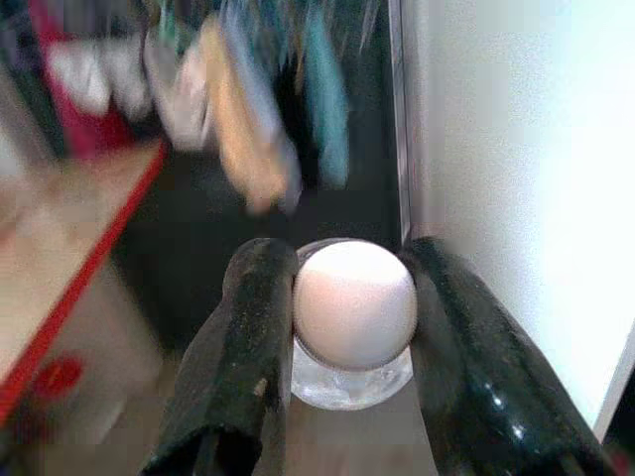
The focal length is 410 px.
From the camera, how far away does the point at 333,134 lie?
0.839 m

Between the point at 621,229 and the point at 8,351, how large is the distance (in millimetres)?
553

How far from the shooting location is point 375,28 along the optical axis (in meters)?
0.820

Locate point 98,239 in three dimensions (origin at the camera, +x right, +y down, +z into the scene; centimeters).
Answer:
(-25.2, 0.5, 45.8)

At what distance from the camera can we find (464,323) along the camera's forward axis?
0.214 feet

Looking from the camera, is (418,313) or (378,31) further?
(378,31)

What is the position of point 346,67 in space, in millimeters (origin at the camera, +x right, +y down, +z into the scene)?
(61, -356, 848)

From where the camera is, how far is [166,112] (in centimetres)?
72.5

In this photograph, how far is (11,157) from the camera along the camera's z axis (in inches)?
32.32

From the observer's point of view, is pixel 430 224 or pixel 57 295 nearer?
pixel 57 295

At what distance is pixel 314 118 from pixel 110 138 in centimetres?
41.2

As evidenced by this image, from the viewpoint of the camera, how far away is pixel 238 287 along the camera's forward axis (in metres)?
0.075

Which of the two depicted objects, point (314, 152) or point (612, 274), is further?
point (314, 152)

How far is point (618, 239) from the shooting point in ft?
1.259

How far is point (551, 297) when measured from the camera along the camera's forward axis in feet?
1.699

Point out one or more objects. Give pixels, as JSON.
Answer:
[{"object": "clear bottle", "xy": [353, 318]}]

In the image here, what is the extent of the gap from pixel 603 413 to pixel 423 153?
23.81 inches
